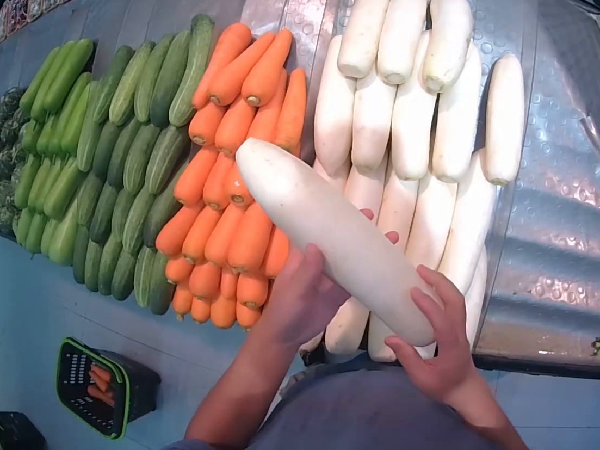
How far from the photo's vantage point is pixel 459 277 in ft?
1.563

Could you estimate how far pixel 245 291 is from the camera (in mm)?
563

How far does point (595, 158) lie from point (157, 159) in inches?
34.71

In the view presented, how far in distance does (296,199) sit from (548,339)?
651 millimetres

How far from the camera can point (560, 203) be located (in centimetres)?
51.9

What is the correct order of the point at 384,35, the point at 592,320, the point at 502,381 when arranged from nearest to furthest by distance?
the point at 384,35 → the point at 592,320 → the point at 502,381

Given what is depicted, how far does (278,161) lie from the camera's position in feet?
1.023

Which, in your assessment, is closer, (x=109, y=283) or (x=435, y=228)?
(x=435, y=228)

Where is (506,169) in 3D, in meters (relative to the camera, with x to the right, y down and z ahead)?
(0.314, -0.094, 0.444)

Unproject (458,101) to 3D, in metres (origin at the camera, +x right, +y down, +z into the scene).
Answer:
(0.239, -0.201, 0.458)

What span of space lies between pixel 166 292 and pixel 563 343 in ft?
2.839

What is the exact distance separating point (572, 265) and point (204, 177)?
0.760 m

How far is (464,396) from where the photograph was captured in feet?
0.983

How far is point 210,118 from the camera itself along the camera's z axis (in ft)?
1.831

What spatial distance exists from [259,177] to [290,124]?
0.768 ft

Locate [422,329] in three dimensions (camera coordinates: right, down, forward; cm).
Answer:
(11.9, 10.2, 30.3)

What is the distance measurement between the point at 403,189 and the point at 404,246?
0.096 m

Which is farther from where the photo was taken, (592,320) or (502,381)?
(502,381)

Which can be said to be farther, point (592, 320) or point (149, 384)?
point (149, 384)

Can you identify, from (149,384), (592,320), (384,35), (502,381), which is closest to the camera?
(384,35)

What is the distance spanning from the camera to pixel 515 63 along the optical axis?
1.461 feet

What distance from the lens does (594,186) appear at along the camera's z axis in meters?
0.487

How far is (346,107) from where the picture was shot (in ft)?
1.707
